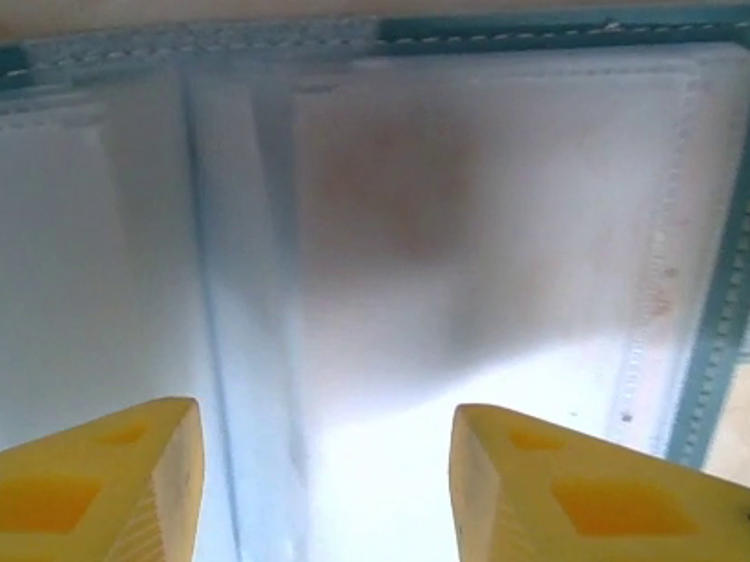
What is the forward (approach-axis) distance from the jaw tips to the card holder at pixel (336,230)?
approx. 0.7 inches
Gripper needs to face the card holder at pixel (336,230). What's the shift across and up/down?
right by 0.0 inches, then up by 0.8 inches
